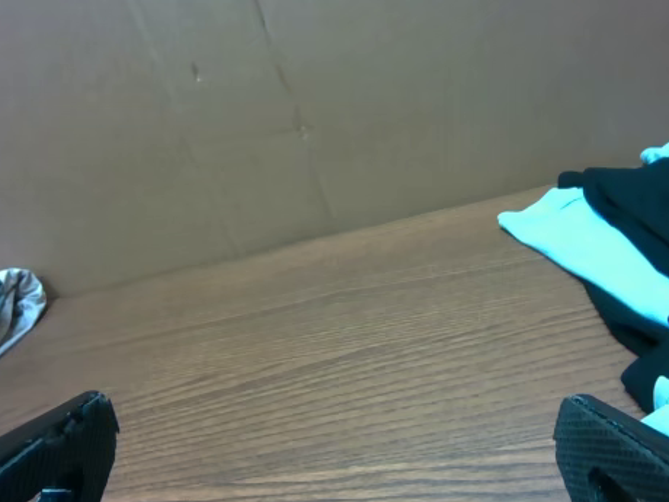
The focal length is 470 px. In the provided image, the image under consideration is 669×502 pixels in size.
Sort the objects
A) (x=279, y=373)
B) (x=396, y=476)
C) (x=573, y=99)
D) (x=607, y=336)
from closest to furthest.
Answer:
(x=396, y=476) → (x=607, y=336) → (x=279, y=373) → (x=573, y=99)

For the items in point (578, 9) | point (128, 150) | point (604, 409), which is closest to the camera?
point (604, 409)

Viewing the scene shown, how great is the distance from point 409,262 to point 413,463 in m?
0.257

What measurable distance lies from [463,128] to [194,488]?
485 mm

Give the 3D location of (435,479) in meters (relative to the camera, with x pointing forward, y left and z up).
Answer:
(0.284, -0.061, -0.137)

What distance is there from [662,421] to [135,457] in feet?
1.194

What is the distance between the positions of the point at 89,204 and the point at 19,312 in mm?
186

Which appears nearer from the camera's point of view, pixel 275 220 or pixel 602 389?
pixel 602 389

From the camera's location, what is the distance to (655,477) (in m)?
0.067

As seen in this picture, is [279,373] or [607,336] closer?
[607,336]

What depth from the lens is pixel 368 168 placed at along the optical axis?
2.032 feet

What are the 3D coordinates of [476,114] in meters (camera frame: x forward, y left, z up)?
(0.579, -0.175, 0.169)

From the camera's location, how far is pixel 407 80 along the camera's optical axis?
56.7cm

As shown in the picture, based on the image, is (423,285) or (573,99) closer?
(423,285)

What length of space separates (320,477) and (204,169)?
1.457ft

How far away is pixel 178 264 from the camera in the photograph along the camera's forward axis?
70.2 centimetres

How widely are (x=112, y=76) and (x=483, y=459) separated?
1.905 ft

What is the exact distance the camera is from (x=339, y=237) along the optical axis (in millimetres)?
641

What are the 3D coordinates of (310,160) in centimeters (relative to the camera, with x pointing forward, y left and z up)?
(62.0, 3.2, 11.9)

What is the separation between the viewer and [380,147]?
0.606 meters

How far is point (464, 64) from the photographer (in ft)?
1.817

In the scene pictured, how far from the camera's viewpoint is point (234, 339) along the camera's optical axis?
491mm

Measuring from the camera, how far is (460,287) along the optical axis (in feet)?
1.491
